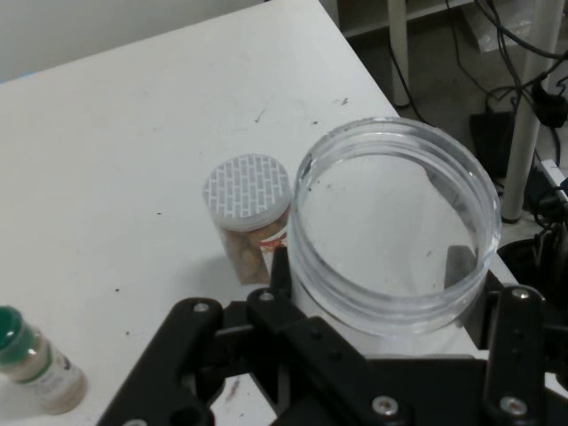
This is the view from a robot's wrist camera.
> Is point (380, 20) set back farther from the camera than point (371, 82)?
yes
> Depth to point (317, 29), please. [centimetres] No need to be exact. Write numbers in words.
seventy-four centimetres
> Compute the depth of point (19, 150) in camera coordinates. [centimetres] No need to be exact. Write numbers in words.
sixty-eight centimetres
> Is point (161, 305) further back in the scene than point (232, 151)?
no
> Kindly provide the distance between point (19, 150) and point (317, 29). [centimetres] No need to be exact. Write numbers in words.
forty-two centimetres
> Tell me the distance between the camera and point (256, 396). [centimetres] No need to be exact. Write numbers in words.
forty-one centimetres
